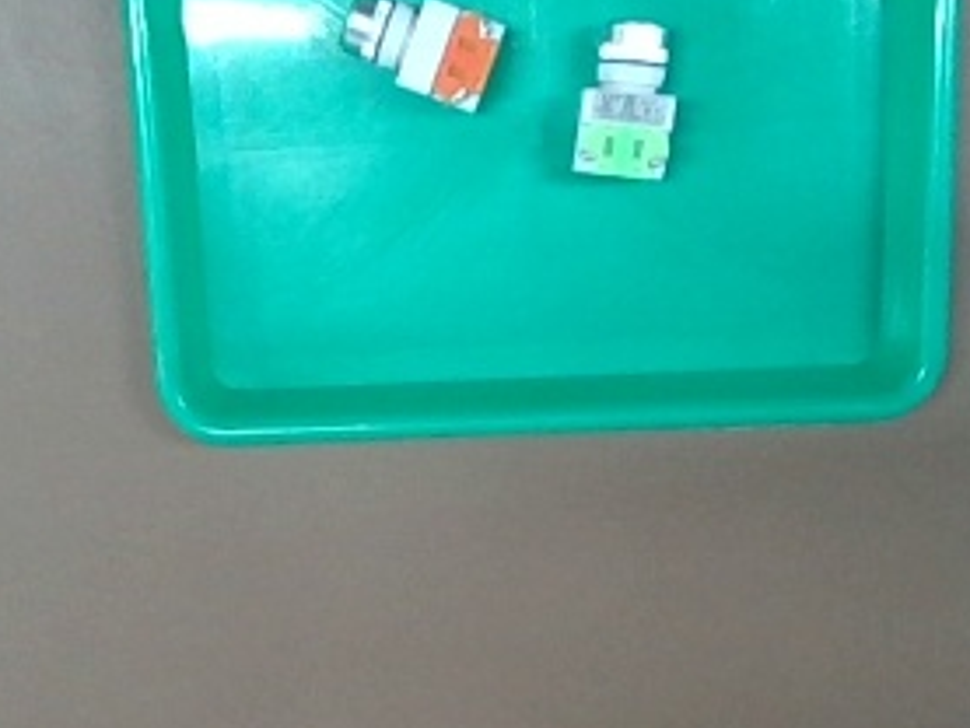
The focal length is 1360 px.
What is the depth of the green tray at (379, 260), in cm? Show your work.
Physical span ≈ 33.2 cm
Opposite edges: (143, 152), (950, 97)
Span in pixels = √((950 - 143)² + (152 - 97)²) = 809 px
Depth = focal length · physical span / span in pixels = 1360 · 33.2 / 809 = 55.8 cm
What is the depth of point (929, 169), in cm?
55.4
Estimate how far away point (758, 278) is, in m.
0.591
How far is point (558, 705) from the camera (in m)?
0.641
